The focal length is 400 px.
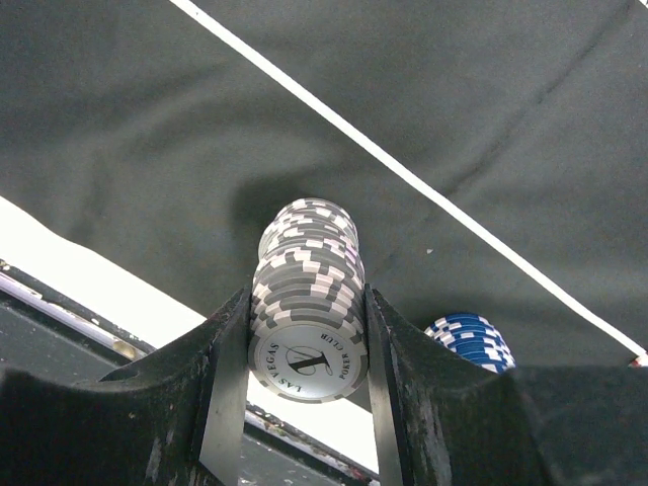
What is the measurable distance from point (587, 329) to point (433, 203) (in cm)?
10.7

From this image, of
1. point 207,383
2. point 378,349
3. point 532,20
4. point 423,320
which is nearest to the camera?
point 207,383

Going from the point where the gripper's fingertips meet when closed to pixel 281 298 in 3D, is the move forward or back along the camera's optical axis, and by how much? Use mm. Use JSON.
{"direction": "back", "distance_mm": 24}

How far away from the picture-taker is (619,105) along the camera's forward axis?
15.0cm

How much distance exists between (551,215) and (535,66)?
0.205 ft

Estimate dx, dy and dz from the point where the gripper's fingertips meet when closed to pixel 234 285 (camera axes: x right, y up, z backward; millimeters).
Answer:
(-40, 0, -50)

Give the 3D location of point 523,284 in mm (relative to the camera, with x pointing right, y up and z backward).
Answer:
(94, -18, -188)

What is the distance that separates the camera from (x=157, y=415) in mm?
61

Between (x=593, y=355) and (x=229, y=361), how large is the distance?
194 millimetres

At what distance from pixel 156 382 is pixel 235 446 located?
0.054 meters

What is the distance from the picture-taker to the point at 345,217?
171 mm

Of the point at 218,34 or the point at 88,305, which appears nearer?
the point at 218,34

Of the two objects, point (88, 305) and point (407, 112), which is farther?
point (88, 305)

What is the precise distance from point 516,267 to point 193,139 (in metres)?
0.156

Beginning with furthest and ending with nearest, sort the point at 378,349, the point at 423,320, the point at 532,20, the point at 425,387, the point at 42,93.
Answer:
the point at 423,320
the point at 42,93
the point at 532,20
the point at 378,349
the point at 425,387

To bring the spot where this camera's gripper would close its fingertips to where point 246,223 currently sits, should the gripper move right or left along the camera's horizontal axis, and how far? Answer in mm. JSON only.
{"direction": "left", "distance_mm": 31}

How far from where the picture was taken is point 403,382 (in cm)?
7.8

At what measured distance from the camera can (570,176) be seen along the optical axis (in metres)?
0.163

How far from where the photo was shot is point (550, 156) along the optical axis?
16.0cm

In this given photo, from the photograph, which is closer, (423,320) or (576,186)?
(576,186)

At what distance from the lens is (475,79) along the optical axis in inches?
5.88

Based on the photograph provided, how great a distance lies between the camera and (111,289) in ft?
0.676

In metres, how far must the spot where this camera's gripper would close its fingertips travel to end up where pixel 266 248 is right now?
0.027

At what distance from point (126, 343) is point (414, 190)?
18.0 cm

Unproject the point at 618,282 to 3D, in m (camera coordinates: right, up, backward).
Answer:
(0.137, -0.018, -0.184)

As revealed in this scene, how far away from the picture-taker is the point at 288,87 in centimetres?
15.5

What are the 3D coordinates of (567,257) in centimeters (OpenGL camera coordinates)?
(11.0, -0.6, -18.0)
